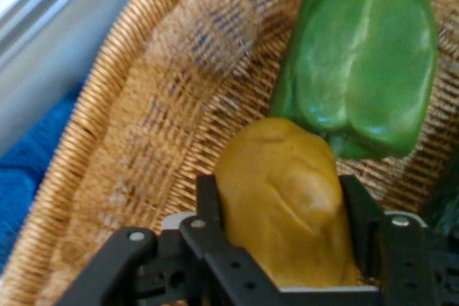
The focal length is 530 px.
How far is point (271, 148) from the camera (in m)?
0.170
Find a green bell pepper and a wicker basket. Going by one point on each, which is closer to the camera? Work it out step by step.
Green bell pepper: pixel (359, 64), depth ~ 22.4 cm
Wicker basket: pixel (116, 120), depth ~ 25.5 cm
Compare the depths: 22.4 < 25.5
Answer: green bell pepper
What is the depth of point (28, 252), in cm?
22.6
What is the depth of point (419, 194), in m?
0.274
